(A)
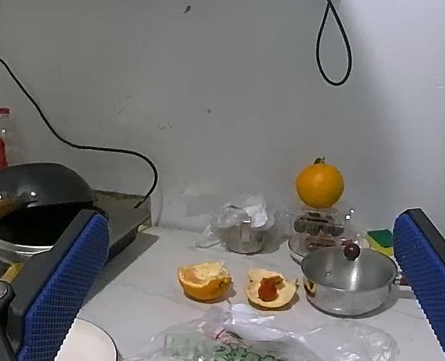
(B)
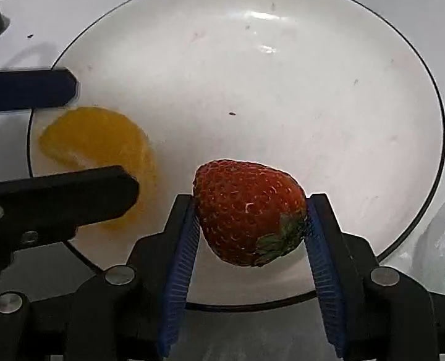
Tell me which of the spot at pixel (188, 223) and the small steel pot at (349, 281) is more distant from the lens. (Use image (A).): the spot at pixel (188, 223)
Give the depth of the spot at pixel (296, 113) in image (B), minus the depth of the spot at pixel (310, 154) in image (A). -672 mm
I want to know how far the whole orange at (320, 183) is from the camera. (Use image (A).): 711 mm
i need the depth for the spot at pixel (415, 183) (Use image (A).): 823 mm
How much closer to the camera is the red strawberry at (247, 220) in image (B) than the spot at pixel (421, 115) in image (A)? 673 mm
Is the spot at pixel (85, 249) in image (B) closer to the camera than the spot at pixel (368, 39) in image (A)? yes
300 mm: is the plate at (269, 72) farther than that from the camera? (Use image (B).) no
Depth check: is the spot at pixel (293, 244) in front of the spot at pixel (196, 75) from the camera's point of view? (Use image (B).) yes
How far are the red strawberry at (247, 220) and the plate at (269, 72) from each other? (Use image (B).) 113 mm
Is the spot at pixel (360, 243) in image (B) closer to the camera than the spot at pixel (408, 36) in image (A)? yes
